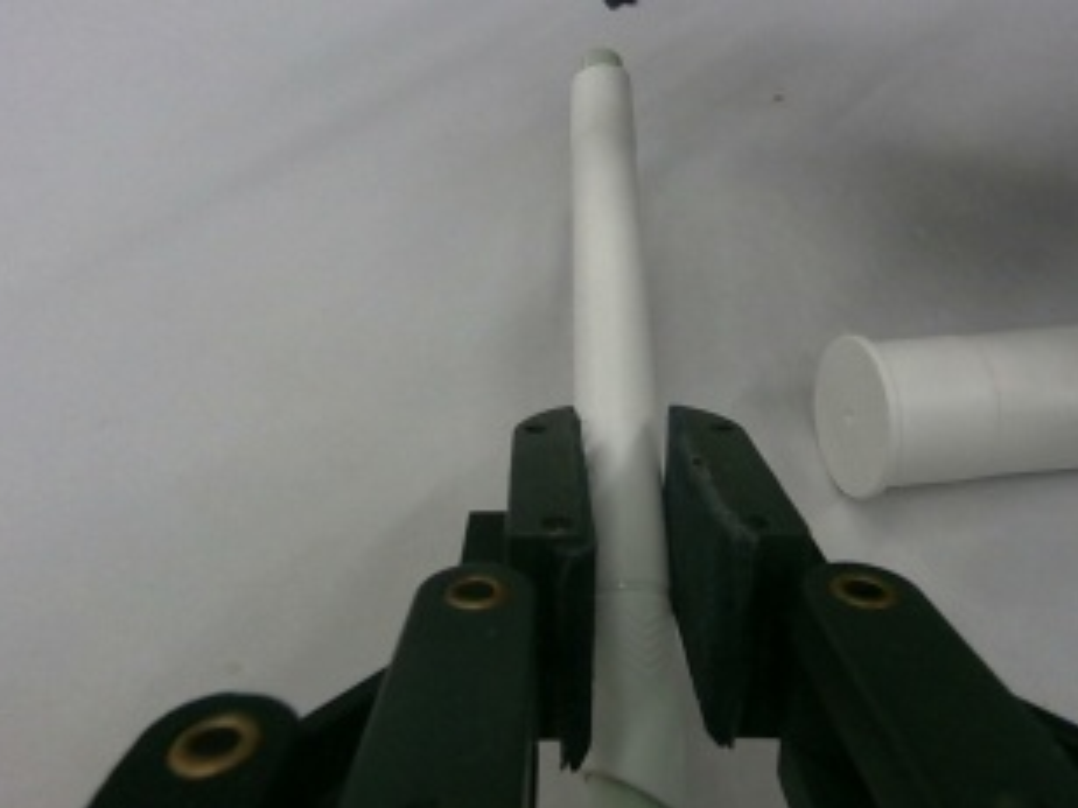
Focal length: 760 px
Which way would a fan aimed from the slim white marker near 610,264 at the white cap near 929,407 push the air, left or right as seen by the camera?
Right.

Taking image rows numbered from the bottom, is the row of the slim white marker near 610,264 minus the row of the white cap near 929,407 positive or negative?
Positive.

If the arm must stay on the far side of the slim white marker near 610,264 from the white cap near 929,407, which side of the slim white marker near 610,264 should it be on, left or right?
Left.

Treating the image as a 2D array with row 0 at the bottom, is the white cap near 929,407 in a lower-numbered row than the slim white marker near 610,264?
Yes.

